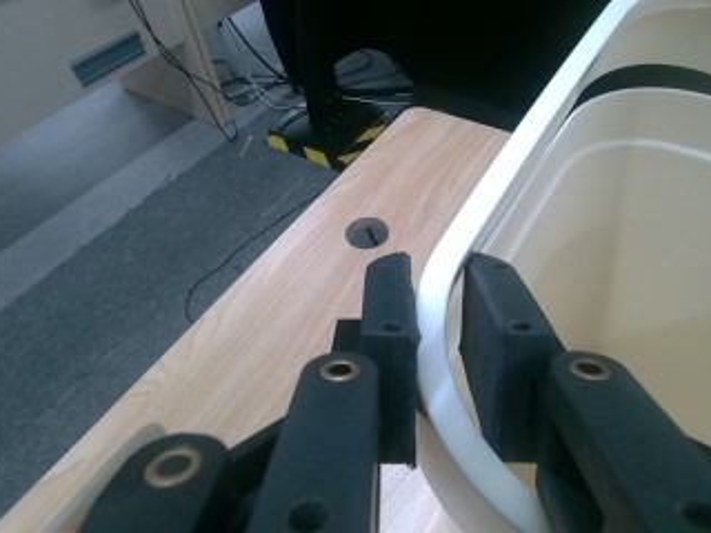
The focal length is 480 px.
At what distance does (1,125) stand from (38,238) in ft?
1.134

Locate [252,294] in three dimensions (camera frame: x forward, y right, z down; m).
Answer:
(0.504, -0.105, 0.028)

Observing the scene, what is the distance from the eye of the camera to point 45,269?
4.373ft

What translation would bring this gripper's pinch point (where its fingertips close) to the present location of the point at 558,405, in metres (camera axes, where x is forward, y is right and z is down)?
(-0.048, 0.011, 0.012)

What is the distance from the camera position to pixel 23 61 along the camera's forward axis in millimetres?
1150

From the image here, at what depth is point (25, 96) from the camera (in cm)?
118.8

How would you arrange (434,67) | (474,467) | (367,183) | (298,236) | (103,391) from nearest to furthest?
(474,467) < (298,236) < (367,183) < (103,391) < (434,67)

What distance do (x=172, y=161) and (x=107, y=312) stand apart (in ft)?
1.861

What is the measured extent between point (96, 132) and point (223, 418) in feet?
5.301

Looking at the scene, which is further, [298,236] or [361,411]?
[298,236]

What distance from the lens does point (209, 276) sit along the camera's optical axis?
1.270 meters

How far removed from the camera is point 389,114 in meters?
1.579

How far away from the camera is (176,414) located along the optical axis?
430mm

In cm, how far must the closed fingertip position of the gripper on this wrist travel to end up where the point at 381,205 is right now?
46.2

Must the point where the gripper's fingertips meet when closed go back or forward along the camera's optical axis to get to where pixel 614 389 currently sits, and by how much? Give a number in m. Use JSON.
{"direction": "back", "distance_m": 0.050}

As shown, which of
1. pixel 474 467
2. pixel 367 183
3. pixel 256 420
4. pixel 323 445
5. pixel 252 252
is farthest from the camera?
pixel 252 252

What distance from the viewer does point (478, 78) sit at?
4.520ft

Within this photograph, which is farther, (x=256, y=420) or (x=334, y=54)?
(x=334, y=54)

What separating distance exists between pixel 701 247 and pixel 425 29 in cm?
136.1

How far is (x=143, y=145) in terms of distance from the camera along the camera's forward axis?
1637 millimetres

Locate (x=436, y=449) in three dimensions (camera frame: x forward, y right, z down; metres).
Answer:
(0.083, 0.014, 0.032)

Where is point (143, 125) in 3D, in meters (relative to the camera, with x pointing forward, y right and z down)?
(1.709, -0.728, -0.487)

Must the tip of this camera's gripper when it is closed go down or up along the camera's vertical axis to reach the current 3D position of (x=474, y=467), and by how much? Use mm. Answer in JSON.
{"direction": "down", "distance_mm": 26}

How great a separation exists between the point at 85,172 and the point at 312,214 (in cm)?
131.1

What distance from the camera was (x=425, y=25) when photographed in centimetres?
136.7

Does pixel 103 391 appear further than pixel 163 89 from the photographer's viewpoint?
No

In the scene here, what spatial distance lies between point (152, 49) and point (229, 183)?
1.347ft
